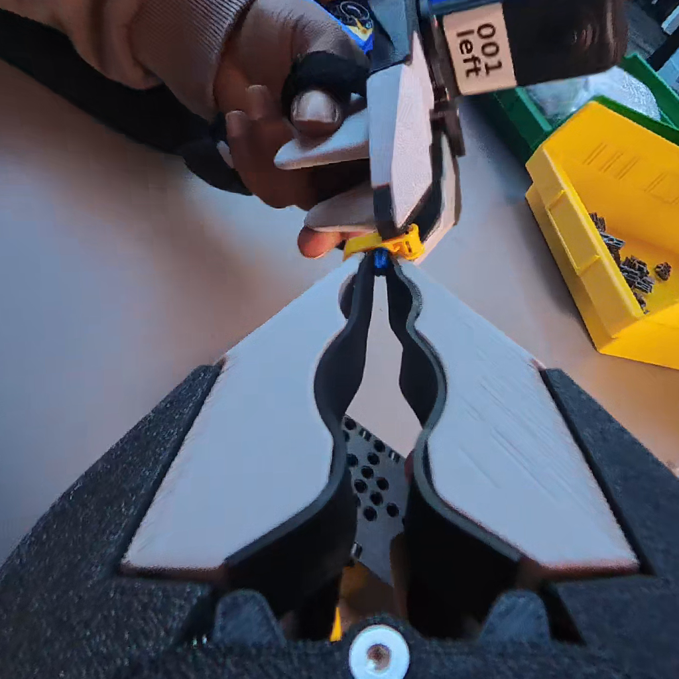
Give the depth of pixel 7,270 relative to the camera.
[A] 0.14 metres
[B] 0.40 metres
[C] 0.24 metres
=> [C]
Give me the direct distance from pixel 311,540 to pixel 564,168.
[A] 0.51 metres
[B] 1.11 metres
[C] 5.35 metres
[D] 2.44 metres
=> [A]
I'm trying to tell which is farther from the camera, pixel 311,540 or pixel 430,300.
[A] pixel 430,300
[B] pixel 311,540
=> [A]
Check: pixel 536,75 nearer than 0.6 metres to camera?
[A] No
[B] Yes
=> [B]
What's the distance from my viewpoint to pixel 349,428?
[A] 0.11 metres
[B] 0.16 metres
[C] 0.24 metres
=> [C]
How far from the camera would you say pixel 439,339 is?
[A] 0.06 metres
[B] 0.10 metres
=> [B]
